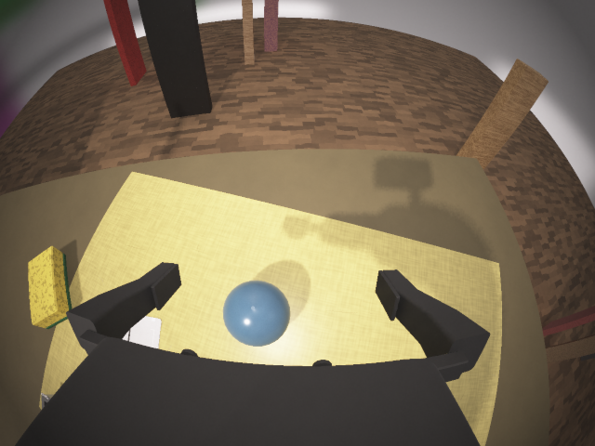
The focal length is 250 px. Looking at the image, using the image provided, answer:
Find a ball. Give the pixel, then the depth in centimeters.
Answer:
(257, 313), 16.8 centimeters

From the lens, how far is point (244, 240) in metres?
0.26

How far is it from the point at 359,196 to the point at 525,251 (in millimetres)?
1831

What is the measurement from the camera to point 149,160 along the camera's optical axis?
137.5 cm

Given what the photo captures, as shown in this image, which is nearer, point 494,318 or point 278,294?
point 278,294

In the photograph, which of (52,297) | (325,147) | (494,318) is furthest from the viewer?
(325,147)

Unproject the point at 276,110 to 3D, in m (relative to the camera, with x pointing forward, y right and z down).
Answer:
(1.664, -0.153, -0.824)

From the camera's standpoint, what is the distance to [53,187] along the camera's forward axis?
0.906ft

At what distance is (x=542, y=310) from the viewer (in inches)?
39.52

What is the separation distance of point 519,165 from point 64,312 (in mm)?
2960

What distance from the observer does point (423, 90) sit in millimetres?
2081

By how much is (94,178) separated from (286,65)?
91.16 inches

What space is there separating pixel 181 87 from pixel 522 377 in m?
1.98

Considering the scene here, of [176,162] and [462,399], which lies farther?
[176,162]

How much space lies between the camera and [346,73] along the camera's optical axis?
205.6cm

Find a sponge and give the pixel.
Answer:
(48, 288)

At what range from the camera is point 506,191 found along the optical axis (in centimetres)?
147.9

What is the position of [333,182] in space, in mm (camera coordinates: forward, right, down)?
(304, 45, -51)

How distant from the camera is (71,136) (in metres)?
1.52
